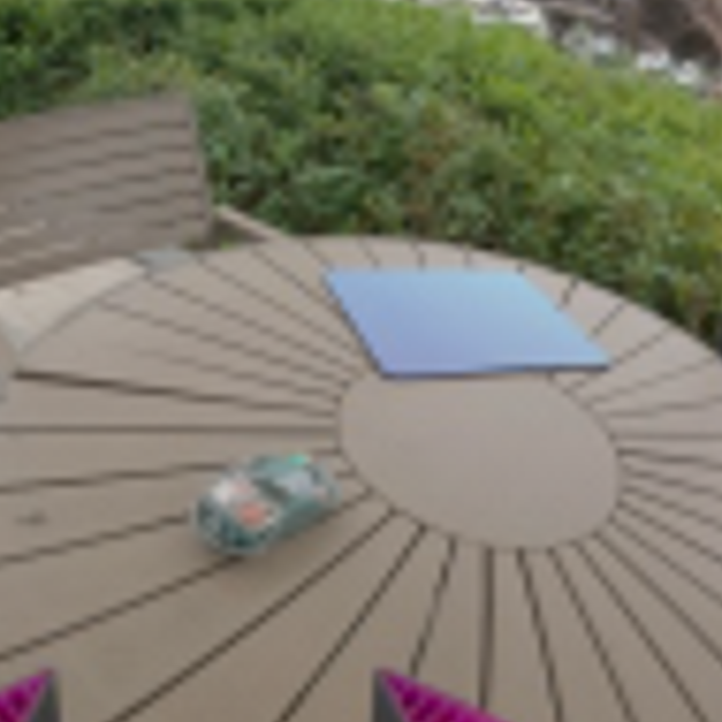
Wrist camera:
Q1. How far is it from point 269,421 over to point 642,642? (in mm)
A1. 317 millimetres

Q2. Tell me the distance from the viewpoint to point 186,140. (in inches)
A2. 46.2 inches

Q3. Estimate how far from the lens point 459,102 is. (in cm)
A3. 225.3 centimetres

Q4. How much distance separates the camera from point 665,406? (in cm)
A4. 61.7 centimetres

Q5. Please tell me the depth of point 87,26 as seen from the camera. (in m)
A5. 3.205 metres

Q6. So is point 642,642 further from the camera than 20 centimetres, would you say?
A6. Yes

